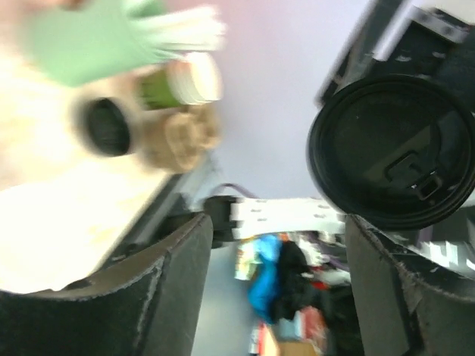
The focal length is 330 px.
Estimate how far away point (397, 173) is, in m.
0.19
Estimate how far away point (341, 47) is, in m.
0.74
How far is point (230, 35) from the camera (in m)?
0.75
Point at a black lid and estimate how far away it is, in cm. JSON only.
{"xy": [397, 153], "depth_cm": 18.5}
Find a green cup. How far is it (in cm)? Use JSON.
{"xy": [87, 45], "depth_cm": 41.9}
